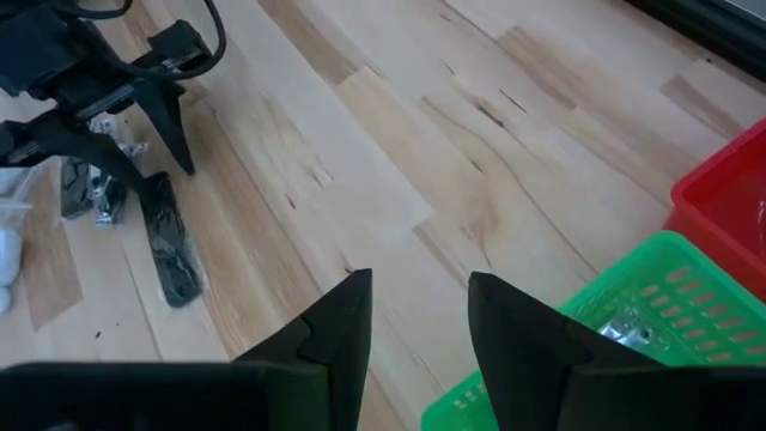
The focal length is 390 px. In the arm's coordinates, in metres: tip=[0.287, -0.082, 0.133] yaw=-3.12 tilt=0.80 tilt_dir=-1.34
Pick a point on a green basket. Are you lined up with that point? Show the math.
Green basket: pixel (703, 315)
Spot straight below the gripper: (450, 342)
Offset right in the image ≈ 0.126 m
Offset up in the image ≈ 0.006 m
Image right, in the arm's axes = (cos(yaw), sin(yaw)) = (cos(-3.12), sin(-3.12)) = (-1.000, -0.022)
Image up, in the arm's axes = (-sin(yaw), cos(yaw)) = (0.022, -1.000)
Move = offset right × image right + offset up × image up = 0.126 × (-1.000, -0.022) + 0.006 × (0.022, -1.000) = (-0.126, -0.009) m
Goal = tip + move = (0.287, -0.082) + (-0.126, -0.009) = (0.161, -0.091) m
Distance to move = √((-0.126)² + (-0.009)²) = 0.126 m
Lined up (within 0.02 m)? 0.126 ≥ 0.02, so no
